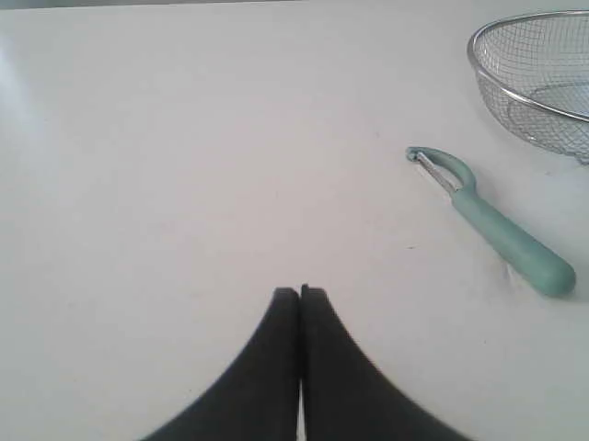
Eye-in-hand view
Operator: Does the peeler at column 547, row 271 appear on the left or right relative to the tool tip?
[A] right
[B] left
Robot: [A]
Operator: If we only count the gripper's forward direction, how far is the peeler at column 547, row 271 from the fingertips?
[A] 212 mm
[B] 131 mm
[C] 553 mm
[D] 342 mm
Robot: [B]
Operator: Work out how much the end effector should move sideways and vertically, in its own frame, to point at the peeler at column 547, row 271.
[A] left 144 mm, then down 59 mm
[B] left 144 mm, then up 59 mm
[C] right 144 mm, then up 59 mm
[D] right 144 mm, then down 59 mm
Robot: [D]
